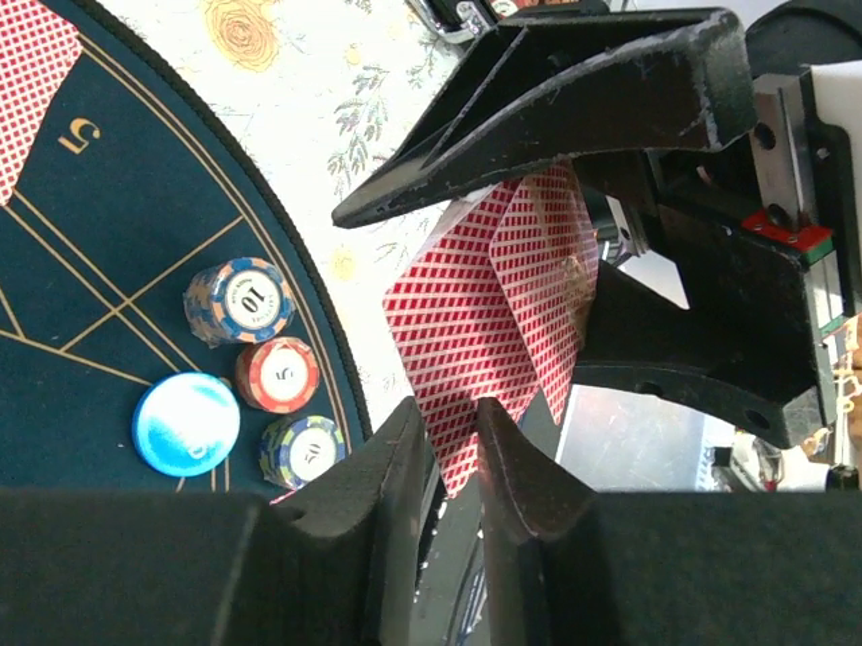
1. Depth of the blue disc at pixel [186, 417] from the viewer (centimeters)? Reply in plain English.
Looks like 27.4 centimeters.
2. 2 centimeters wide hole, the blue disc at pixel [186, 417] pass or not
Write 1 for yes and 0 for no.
0
